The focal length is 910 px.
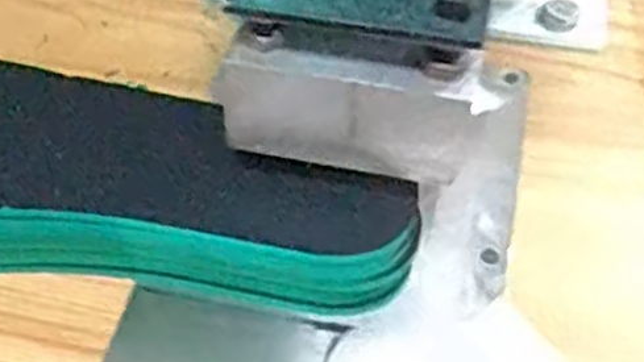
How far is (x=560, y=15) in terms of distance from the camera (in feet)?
1.54

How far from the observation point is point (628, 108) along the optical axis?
0.44 m

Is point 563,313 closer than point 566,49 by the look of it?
Yes

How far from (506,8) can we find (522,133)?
7.9cm

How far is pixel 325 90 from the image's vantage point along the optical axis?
0.30 metres

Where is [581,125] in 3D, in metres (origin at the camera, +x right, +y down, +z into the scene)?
(0.115, -0.024, 0.432)

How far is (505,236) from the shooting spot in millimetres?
389

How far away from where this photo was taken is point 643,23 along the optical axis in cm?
48.5

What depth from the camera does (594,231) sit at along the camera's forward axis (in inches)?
15.55

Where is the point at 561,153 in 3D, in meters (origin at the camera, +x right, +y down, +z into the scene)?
(0.104, -0.011, 0.421)

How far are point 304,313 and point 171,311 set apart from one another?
2.13 inches

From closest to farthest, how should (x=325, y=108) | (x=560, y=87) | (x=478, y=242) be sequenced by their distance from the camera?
(x=325, y=108) → (x=478, y=242) → (x=560, y=87)

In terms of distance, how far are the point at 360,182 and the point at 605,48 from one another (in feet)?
0.64

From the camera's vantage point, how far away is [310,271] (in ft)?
1.12

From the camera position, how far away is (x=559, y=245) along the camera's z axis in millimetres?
389

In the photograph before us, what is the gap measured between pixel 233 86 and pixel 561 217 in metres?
0.16

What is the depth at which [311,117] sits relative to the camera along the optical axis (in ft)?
1.01

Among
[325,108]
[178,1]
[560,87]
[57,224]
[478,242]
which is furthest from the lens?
[178,1]

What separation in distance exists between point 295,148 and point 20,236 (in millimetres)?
118

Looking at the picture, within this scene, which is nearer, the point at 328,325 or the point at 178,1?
the point at 328,325

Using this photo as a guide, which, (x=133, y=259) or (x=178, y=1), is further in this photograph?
(x=178, y=1)

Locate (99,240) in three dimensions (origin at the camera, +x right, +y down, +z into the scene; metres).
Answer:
(-0.085, 0.023, 0.342)
